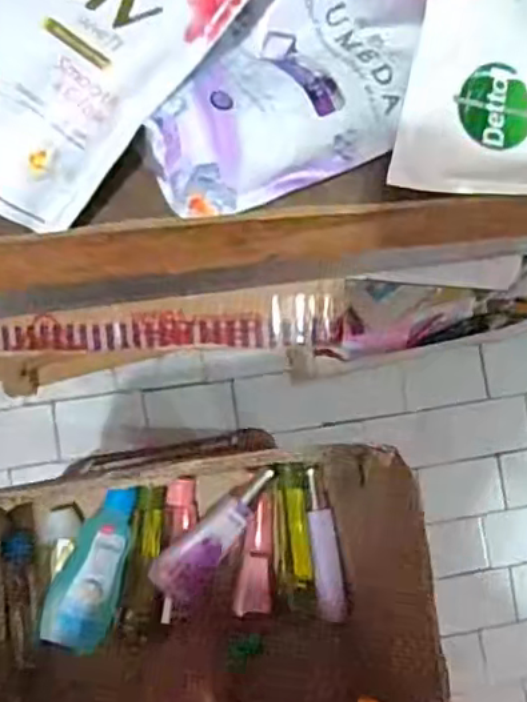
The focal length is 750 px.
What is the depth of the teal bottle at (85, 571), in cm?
72.4
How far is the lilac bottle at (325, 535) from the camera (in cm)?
77.1
